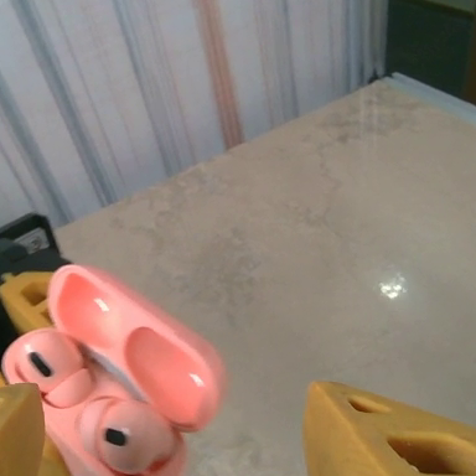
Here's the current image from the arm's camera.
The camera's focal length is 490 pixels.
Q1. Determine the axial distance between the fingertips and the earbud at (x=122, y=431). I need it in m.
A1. 0.008

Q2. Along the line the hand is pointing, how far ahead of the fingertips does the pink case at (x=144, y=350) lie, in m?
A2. 0.026

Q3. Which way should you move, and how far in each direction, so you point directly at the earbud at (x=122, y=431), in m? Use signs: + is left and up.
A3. [+0.012, -0.017]

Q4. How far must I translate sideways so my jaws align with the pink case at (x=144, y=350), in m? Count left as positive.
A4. +0.008

